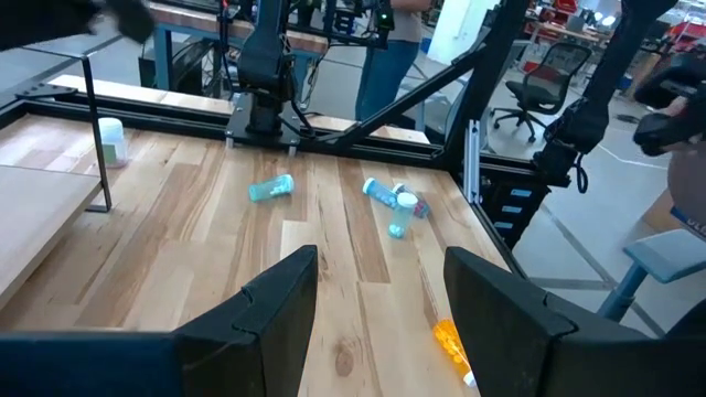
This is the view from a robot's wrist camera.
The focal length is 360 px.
Is the white cap near [408, 200] less than 7 inches away from the gripper tips or not? Reply YES or NO.
=> NO
